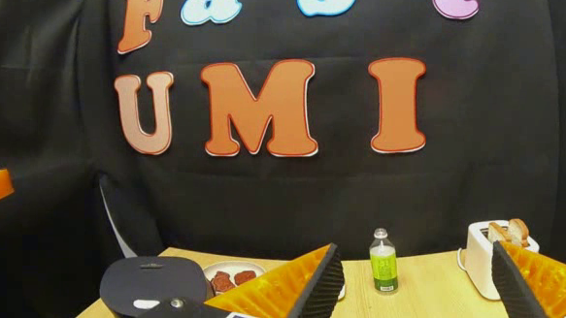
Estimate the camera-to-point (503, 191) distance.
Along the camera's viewing axis, point (503, 191) is 31.9 in out.
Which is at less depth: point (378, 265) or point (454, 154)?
Out of point (378, 265) and point (454, 154), closest to the camera is point (378, 265).
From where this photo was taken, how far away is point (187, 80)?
Looking through the camera, point (187, 80) is about 38.9 in away.
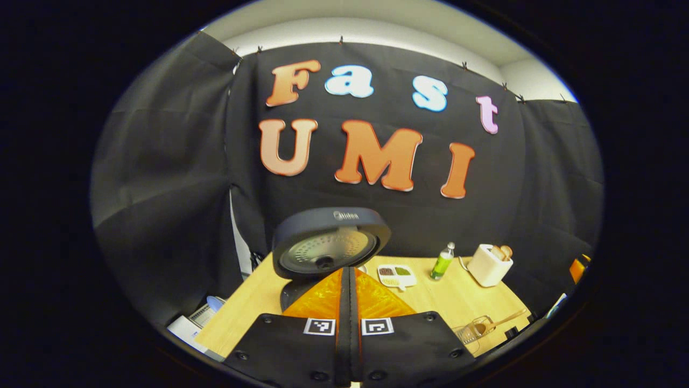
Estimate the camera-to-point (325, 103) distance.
Along the camera's viewing axis, point (325, 103) is 25.4 in out.
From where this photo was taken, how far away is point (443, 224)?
Looking through the camera, point (443, 224) is about 29.2 in away.
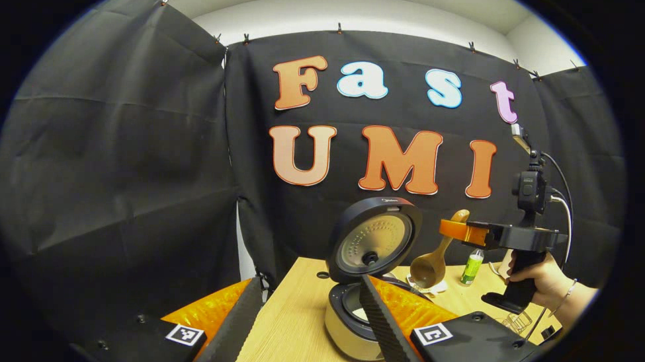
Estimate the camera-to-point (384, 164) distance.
Along the camera's viewing axis, point (384, 164) is 33.3 in out.
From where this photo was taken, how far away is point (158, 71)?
Looking through the camera, point (158, 71) is about 19.5 in away.
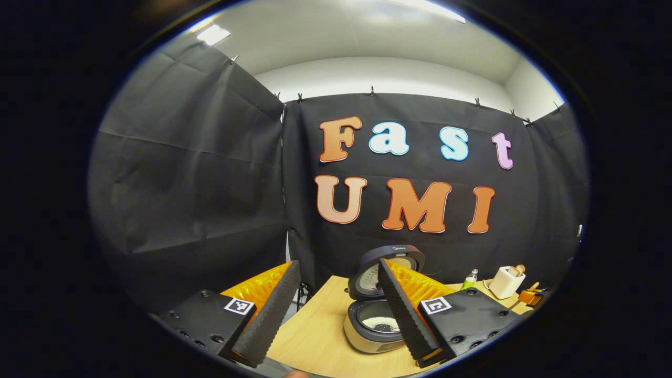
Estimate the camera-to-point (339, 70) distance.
Along the camera's viewing axis, point (339, 70) is 38.3 in out.
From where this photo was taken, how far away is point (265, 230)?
Looking through the camera, point (265, 230) is about 34.4 in away.
